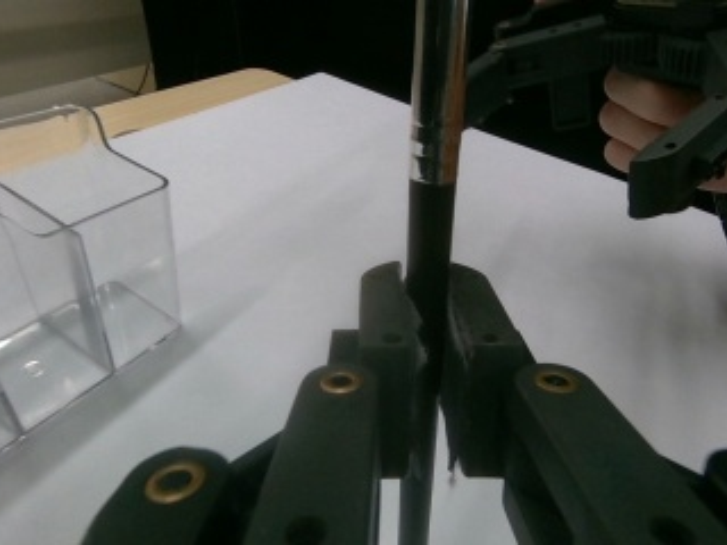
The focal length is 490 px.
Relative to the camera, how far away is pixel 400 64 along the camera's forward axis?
1.09 m

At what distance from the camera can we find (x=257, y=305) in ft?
0.92

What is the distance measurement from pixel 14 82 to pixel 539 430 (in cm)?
169.2

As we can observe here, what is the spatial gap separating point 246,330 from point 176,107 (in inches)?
13.69

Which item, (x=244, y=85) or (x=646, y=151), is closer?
(x=646, y=151)

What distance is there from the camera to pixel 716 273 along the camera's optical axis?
14.81 inches

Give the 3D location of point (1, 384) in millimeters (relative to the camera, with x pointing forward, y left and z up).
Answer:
(180, 131, -41)

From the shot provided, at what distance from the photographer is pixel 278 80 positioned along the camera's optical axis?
0.61 meters

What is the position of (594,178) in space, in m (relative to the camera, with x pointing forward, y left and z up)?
(0.481, -0.228, 0.093)

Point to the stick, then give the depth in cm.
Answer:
(430, 253), 7.4 cm

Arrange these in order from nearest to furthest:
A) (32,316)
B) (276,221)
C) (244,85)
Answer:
(32,316)
(276,221)
(244,85)

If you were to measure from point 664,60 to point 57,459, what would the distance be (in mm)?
284

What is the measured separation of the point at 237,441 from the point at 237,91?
0.46m

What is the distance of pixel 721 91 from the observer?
157 mm

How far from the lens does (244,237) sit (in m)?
0.33

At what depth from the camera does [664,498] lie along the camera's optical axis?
0.140ft

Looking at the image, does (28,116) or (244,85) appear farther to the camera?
(244,85)

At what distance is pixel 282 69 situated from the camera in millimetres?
1327
